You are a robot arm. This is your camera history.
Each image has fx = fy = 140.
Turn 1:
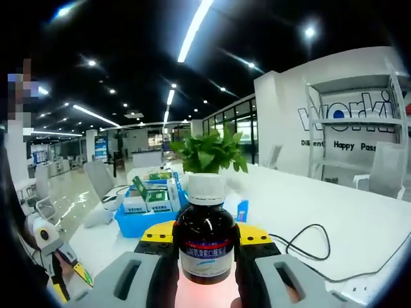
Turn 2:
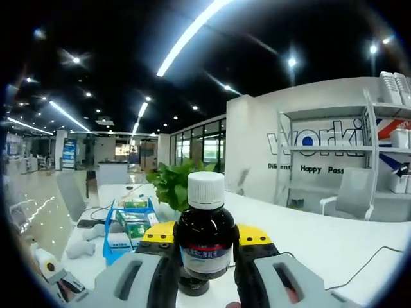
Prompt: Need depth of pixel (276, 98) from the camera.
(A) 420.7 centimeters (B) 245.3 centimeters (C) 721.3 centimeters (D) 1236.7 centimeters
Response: (B) 245.3 centimeters

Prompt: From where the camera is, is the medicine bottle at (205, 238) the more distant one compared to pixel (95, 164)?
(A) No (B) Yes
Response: (A) No

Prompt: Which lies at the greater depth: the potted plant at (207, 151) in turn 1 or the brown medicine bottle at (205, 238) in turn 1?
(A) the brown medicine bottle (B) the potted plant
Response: (B) the potted plant

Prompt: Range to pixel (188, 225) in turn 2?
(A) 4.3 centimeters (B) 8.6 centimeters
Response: (B) 8.6 centimeters

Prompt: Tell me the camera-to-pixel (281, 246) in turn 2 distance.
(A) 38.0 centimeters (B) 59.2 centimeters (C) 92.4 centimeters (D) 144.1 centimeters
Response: (A) 38.0 centimeters

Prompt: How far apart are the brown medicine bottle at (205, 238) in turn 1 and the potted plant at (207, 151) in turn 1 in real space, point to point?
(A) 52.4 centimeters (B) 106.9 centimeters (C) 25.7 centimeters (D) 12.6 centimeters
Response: (A) 52.4 centimeters

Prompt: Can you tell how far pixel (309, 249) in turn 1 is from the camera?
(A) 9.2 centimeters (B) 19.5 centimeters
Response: (B) 19.5 centimeters

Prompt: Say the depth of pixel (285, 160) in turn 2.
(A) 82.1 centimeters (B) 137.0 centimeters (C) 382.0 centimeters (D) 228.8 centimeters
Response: (D) 228.8 centimeters

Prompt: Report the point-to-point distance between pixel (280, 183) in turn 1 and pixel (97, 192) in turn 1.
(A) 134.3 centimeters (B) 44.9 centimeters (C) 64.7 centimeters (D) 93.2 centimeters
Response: (A) 134.3 centimeters

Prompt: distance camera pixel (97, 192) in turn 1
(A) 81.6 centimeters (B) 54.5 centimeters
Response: (A) 81.6 centimeters

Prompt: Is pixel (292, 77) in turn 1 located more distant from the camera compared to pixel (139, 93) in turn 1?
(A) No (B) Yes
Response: (A) No

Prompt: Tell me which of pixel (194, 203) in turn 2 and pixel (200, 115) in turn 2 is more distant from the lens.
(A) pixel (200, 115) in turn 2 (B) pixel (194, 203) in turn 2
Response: (A) pixel (200, 115) in turn 2

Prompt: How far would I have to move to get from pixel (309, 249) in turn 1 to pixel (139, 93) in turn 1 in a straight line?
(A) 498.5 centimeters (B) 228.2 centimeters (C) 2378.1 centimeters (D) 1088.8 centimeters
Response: (A) 498.5 centimeters

